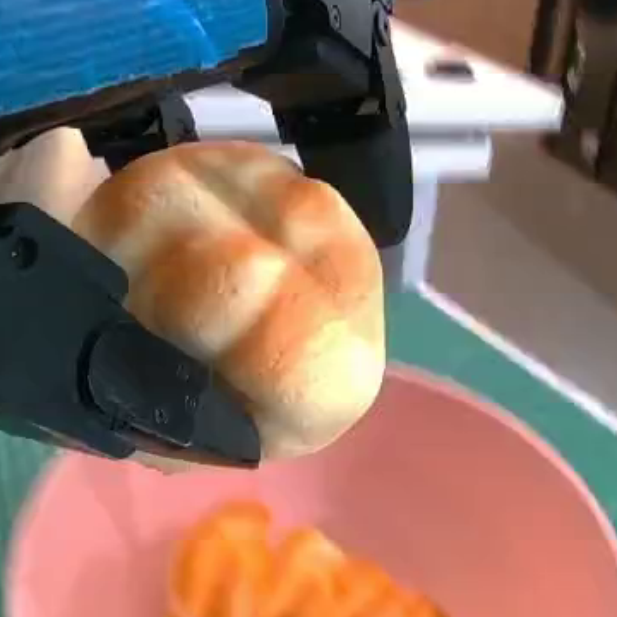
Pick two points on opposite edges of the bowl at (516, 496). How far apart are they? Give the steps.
True span ≈ 20.4 cm
Opposite edges: (24, 506), (599, 506)
Span in pixels = 599 − 24 = 575 px
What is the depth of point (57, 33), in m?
0.06
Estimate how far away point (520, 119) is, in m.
1.03
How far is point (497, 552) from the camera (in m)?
0.27
